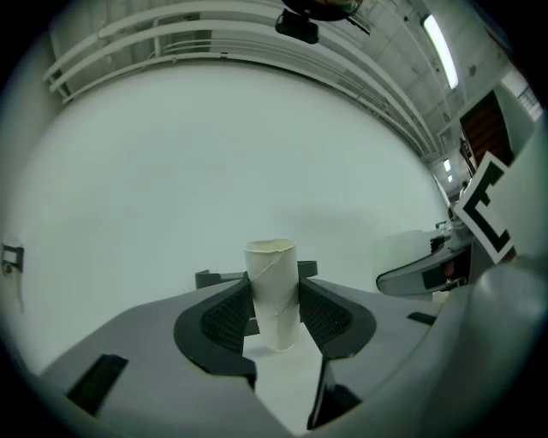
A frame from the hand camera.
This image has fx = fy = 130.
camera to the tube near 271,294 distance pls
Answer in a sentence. From the lens, the tube near 271,294 is about 0.100 m away.
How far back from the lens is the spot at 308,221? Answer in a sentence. From the viewpoint of this photo, the spot at 308,221 is 0.290 m away.
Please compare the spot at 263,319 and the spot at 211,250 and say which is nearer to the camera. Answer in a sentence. In this photo, of the spot at 263,319 and the spot at 211,250, the one closer to the camera is the spot at 263,319.
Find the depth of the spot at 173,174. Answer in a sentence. The estimated depth of the spot at 173,174 from the camera is 0.247 m.
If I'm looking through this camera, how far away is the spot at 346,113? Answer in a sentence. The camera is separated from the spot at 346,113 by 0.656 m.
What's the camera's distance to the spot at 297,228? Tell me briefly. The spot at 297,228 sits 0.278 m from the camera.
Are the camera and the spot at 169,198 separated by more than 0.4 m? No
